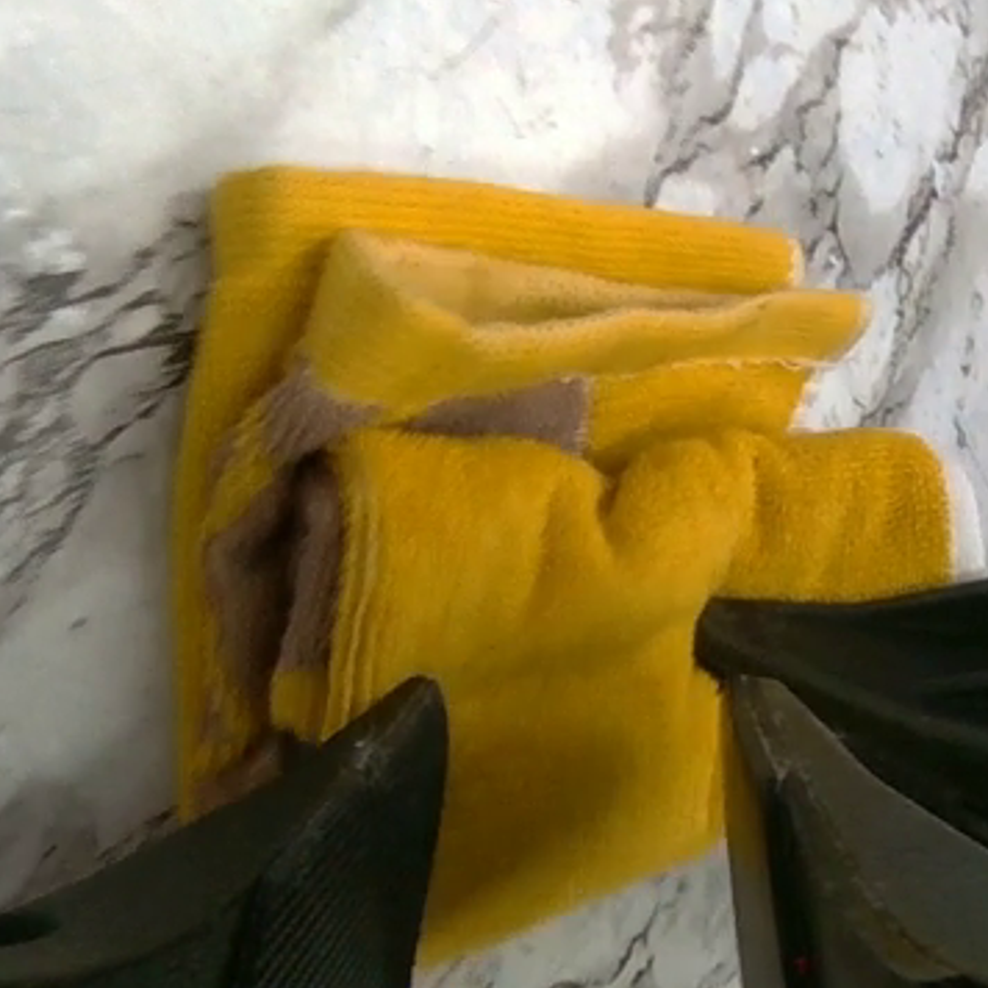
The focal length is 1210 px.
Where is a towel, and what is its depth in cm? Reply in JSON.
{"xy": [500, 467], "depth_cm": 16.3}
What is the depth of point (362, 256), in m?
0.151
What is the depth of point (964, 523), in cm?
32.5
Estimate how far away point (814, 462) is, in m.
0.214
